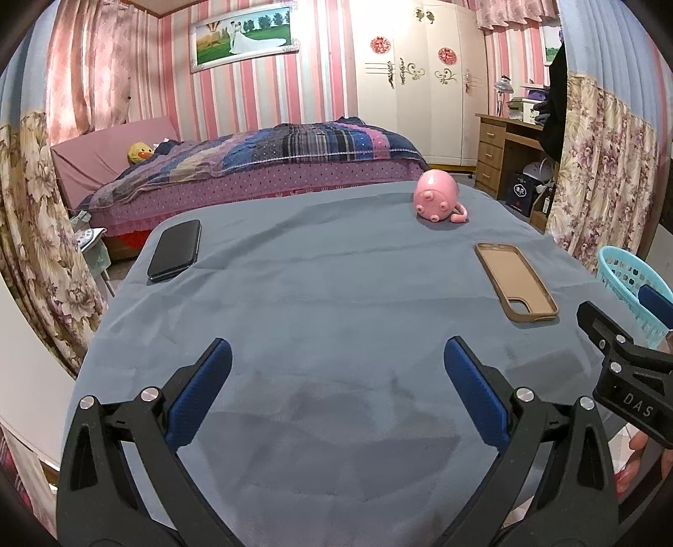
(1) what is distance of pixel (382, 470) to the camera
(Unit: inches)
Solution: 5.0 inches
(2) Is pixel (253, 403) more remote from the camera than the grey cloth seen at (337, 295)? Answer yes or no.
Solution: No
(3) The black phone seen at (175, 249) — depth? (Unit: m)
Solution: 0.346 metres
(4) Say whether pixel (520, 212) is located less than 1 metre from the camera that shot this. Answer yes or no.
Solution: No
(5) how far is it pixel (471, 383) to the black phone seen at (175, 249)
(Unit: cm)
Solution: 40.7 centimetres
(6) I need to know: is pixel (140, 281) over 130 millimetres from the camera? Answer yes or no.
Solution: Yes
